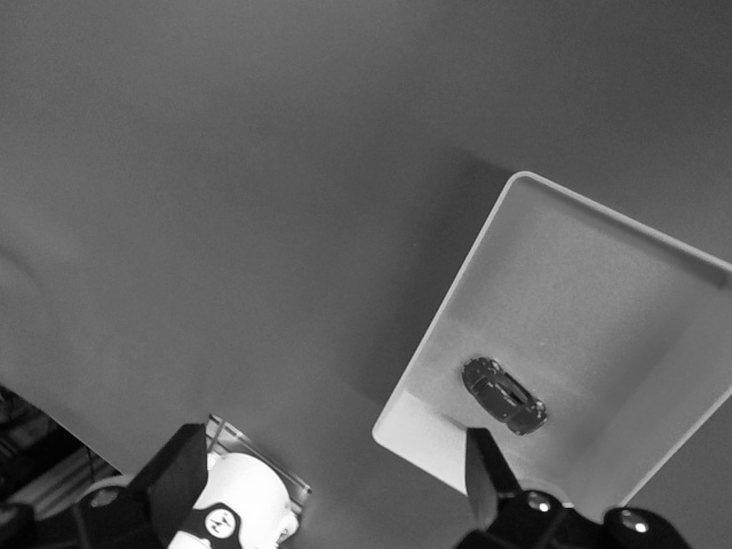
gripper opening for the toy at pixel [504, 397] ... 4.7 cm
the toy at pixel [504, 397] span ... 10.3 cm
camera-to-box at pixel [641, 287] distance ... 43.6 cm
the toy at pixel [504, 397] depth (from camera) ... 48.8 cm
